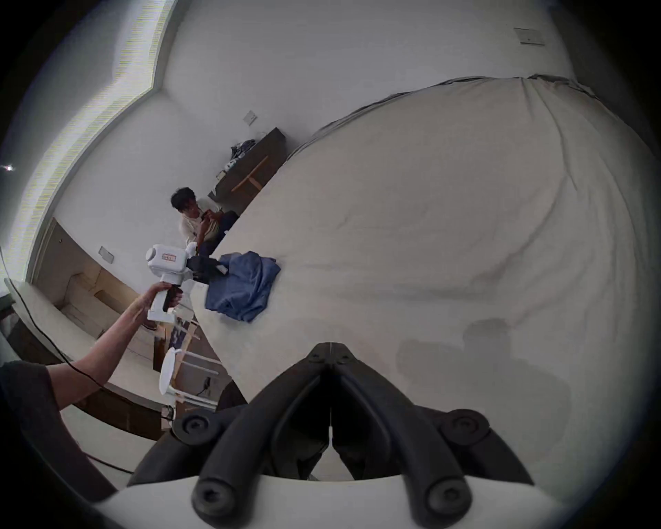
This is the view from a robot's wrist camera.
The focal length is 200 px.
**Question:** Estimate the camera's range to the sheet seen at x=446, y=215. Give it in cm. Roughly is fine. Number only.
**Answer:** 26

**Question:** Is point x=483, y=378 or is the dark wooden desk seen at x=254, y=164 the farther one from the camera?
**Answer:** dark wooden desk seen at x=254, y=164

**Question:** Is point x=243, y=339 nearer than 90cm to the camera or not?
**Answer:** yes

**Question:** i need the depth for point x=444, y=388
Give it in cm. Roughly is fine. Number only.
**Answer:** 15

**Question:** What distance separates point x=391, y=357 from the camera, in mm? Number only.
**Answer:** 197

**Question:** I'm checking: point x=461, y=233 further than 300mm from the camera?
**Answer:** no

